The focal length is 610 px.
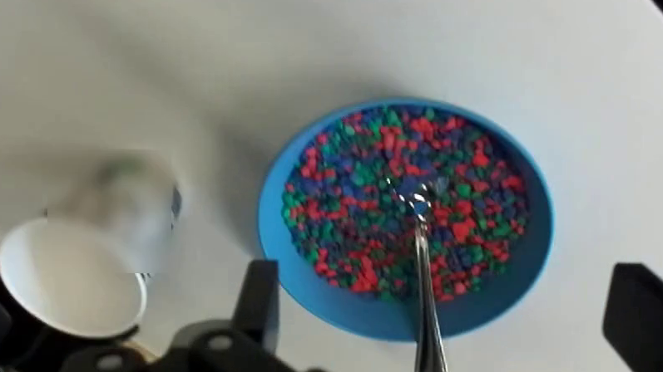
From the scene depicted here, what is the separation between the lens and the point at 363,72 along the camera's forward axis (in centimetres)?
38.0

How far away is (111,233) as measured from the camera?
13.21 inches

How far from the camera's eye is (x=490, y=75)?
36.8 centimetres

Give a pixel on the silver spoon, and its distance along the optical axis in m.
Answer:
[427,322], 0.390 m

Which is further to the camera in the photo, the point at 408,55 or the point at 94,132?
the point at 94,132

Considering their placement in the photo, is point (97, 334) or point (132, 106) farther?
point (132, 106)

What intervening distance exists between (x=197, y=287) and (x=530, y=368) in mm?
276

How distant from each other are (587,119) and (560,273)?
118 mm

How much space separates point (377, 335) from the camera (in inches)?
15.92

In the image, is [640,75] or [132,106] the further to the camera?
[132,106]

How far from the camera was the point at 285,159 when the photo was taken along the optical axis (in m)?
0.358

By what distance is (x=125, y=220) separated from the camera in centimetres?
35.0

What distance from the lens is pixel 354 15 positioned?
0.364 meters

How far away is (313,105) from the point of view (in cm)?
39.6

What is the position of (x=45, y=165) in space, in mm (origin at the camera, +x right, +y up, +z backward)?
(-214, 15, -456)

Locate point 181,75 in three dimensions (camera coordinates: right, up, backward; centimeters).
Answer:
(-9.7, 7.1, -40.1)

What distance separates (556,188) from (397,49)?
0.138 meters

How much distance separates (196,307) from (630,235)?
1.094 ft
